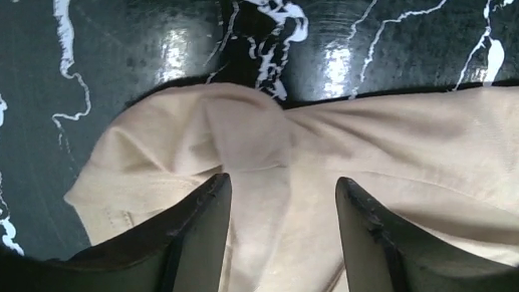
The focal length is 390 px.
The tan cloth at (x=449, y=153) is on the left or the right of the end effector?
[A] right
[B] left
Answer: [A] right
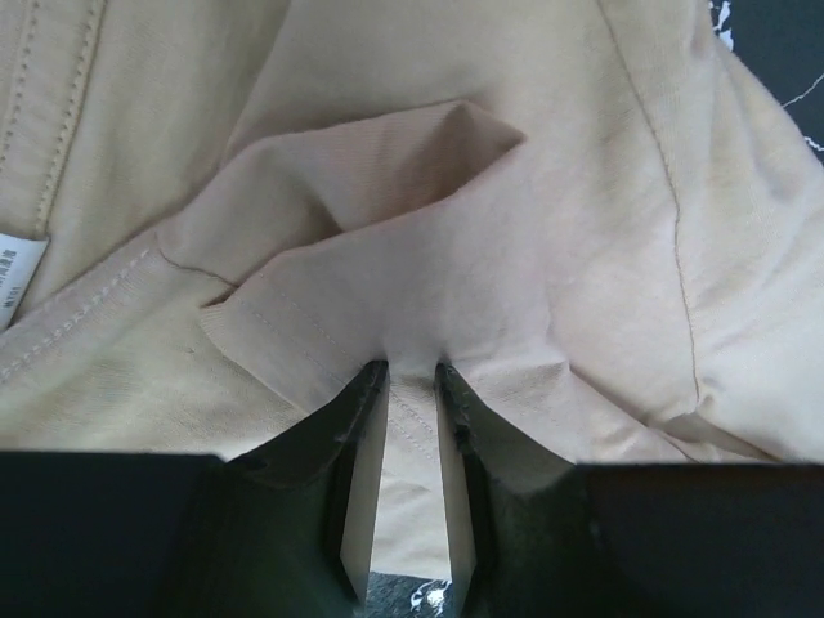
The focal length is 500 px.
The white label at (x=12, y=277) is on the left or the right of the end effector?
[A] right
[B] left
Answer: [B] left
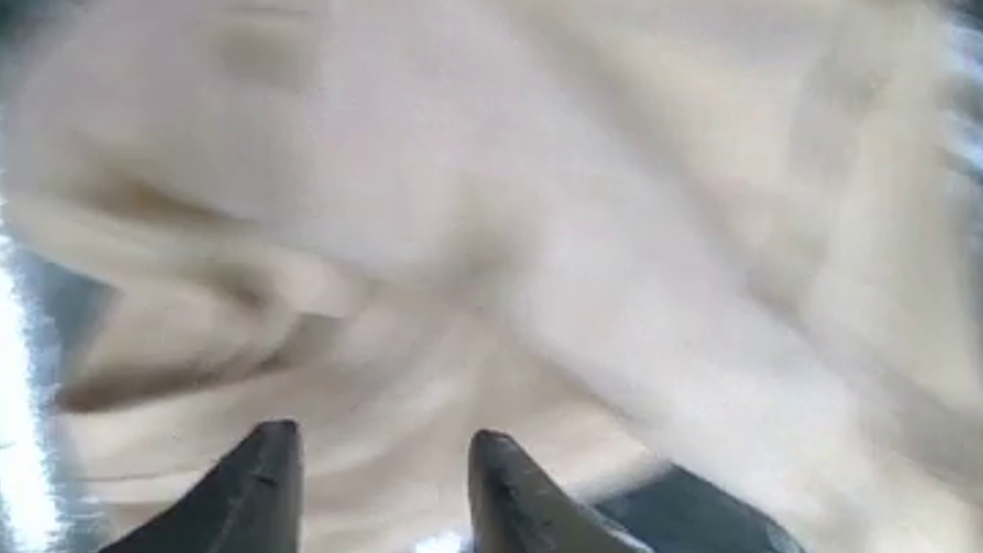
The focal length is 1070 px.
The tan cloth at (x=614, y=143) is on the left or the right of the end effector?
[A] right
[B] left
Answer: [A] right
